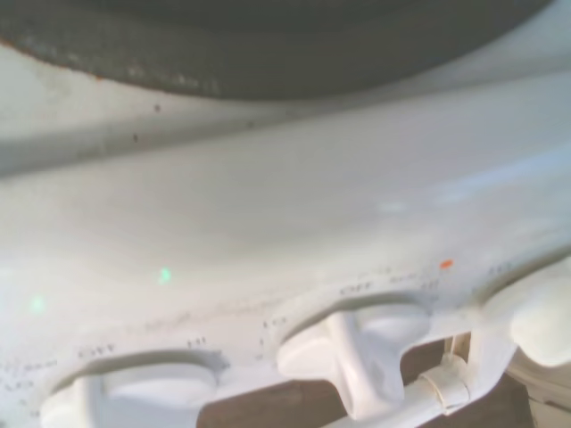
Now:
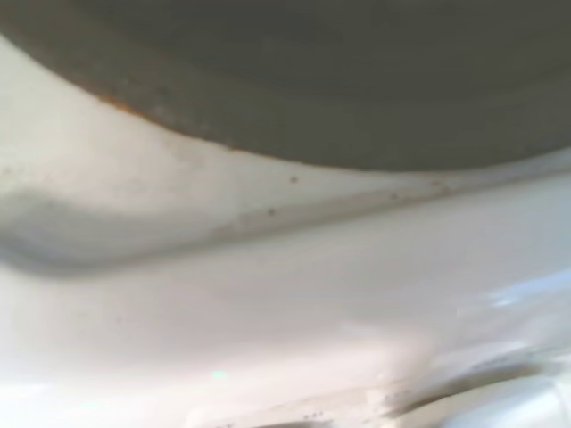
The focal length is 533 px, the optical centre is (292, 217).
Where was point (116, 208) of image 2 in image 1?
out of view
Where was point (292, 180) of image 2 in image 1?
[155, 108]
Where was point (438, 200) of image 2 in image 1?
[282, 122]
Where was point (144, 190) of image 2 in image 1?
[16, 115]
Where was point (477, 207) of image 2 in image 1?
[314, 127]
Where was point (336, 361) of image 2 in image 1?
[191, 268]
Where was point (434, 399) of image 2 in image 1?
[312, 323]
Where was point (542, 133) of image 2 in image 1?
[379, 65]
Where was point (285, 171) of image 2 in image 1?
[148, 100]
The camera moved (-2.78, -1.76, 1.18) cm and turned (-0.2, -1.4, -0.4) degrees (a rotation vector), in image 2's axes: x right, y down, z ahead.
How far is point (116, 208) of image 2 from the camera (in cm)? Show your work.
In image 1: out of view, so can't triangulate
Depth ≈ 10.8 cm
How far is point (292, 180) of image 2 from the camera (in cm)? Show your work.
In image 1: (155, 108)
Lens distortion: small
With the camera's turn undone = (155, 108) rotated by (0.2, 1.4, 0.4) degrees = (169, 106)
Parallax in x = 169 - 292 = -123 px
Pixels from centre = 169 - 292 = -123 px
Depth = (focal length * move right - pixels from centre * move ahead) / parallax = (533 * (-2.78) - (-123) * 1.18) / (-123) = (-1481.74 - (-145.14)) / (-123) = -1336.6 / (-123) = 10.9 cm
